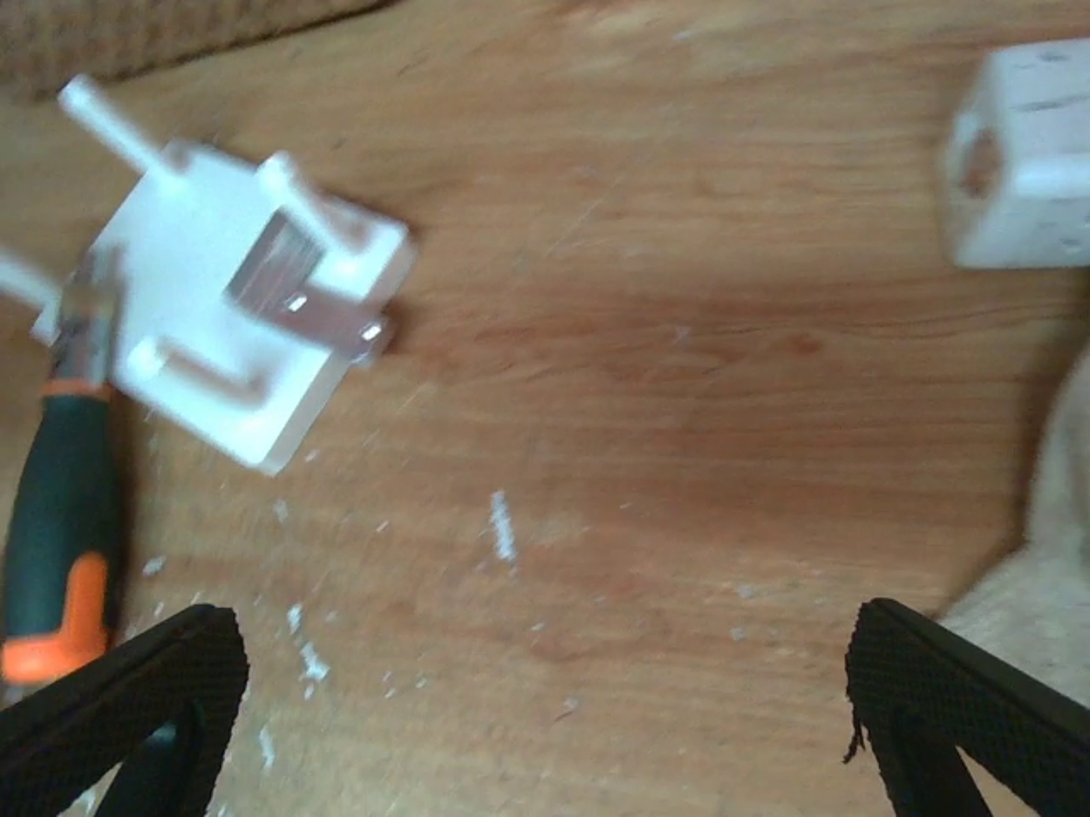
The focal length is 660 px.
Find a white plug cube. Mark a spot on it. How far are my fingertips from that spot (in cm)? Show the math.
Where the fingertips would meet: at (545, 633), depth ≈ 9.6 cm
White plug cube: at (1015, 157), depth ≈ 20.0 cm
Forward = object depth - fingertip depth = 20.0 - 9.6 = 10.4 cm
Right of the fingertips ≈ 14.5 cm
Down from the fingertips ≈ -10.9 cm
Straight-line distance = √(forward² + right² + down²) = √(10.4² + 14.5² + (-10.9)²) = 20.9 cm
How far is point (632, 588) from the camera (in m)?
0.238
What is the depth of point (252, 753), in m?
0.248
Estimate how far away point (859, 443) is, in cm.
23.7
